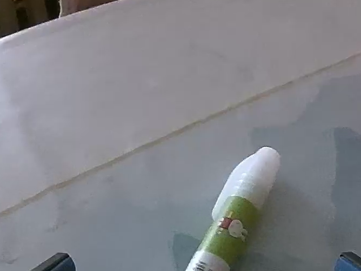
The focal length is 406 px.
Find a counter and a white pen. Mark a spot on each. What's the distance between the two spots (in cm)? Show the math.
Counter: at (80, 123), depth ≈ 25.0 cm
White pen: at (216, 257), depth ≈ 17.8 cm
Difference across the image ≈ 10.8 cm
Depth difference = 25.0 − 17.8 = 7.2 cm
Distance = √(difference across the image² + depth difference²) = √(10.8² + 7.2²) = 13.0 cm
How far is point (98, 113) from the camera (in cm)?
25.7
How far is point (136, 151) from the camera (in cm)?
23.8
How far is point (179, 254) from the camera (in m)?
0.196
